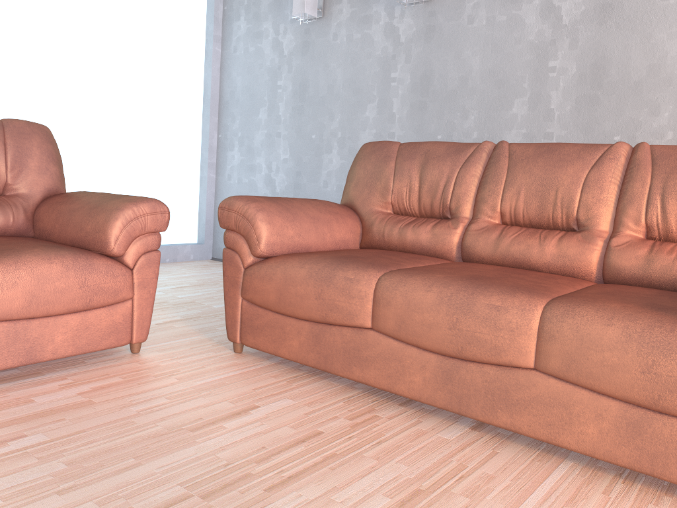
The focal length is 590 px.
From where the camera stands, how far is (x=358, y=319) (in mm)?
2006

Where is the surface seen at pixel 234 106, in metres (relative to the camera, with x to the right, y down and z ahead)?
(-0.87, -1.23, 4.87)

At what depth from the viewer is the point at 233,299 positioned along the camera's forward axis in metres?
2.40

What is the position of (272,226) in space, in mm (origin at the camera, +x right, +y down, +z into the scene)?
(-260, -109, 2321)

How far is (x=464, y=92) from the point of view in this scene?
3.60 meters

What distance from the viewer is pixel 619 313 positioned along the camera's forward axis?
154cm

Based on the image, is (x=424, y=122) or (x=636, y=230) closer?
(x=636, y=230)

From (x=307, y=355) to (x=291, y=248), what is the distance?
0.47m

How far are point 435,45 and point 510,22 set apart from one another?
49 centimetres

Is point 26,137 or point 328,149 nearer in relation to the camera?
point 26,137

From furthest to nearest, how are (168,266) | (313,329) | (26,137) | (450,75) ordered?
(168,266) → (450,75) → (26,137) → (313,329)

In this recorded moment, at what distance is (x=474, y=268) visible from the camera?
212 centimetres

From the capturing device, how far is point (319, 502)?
53.1 inches

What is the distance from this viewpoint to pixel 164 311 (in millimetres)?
3091

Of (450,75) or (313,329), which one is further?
(450,75)

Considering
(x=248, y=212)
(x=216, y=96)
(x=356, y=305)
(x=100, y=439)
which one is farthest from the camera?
(x=216, y=96)

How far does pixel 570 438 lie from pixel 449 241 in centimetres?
103

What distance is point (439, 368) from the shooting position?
183 cm

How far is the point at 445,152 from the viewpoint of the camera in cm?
266

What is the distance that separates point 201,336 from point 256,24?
2.97 m

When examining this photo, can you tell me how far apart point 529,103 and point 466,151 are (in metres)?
1.00

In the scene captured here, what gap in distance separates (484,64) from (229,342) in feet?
7.34

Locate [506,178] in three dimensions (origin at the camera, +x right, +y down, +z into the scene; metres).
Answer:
(0.69, -0.31, 2.41)
